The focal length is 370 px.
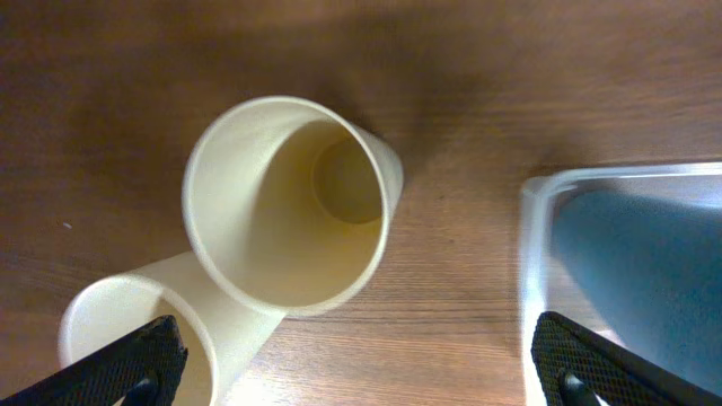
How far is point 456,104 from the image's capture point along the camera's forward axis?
286mm

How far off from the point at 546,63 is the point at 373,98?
13.1cm

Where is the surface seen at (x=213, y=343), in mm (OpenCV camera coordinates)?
(-70, 66, 173)

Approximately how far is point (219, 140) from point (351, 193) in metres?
0.165

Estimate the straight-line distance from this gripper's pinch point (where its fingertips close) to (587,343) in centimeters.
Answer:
5.2

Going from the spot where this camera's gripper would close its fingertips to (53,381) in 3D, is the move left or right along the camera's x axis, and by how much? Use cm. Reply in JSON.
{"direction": "left", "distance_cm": 5.2}

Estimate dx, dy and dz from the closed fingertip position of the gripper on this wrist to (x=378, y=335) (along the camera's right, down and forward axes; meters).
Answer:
(0.016, 0.085, 0.235)

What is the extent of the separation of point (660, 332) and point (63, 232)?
50.3cm

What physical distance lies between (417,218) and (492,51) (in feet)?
0.462

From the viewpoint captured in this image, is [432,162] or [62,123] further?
[62,123]

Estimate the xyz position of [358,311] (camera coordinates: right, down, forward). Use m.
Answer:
(-0.003, 0.098, 0.331)

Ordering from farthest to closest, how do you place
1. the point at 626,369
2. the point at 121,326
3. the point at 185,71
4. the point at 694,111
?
the point at 185,71 > the point at 694,111 > the point at 121,326 > the point at 626,369

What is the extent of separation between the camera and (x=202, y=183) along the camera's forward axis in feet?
0.528

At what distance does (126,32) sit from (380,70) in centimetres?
24.5

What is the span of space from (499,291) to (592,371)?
241 millimetres

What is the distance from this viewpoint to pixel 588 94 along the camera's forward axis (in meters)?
0.265

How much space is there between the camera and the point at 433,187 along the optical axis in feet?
0.982

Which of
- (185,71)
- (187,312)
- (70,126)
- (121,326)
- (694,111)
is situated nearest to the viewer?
(187,312)

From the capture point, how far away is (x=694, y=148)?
0.839 ft

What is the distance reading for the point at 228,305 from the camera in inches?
7.74

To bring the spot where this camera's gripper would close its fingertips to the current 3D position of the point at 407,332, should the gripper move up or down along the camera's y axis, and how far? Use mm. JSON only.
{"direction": "down", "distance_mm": 80}

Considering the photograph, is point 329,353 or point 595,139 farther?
point 329,353

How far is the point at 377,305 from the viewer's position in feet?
1.069

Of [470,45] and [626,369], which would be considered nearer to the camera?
[626,369]

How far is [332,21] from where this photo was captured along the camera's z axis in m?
0.297

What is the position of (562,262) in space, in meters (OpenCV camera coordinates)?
(0.153, 0.045, 0.278)

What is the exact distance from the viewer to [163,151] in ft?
1.145
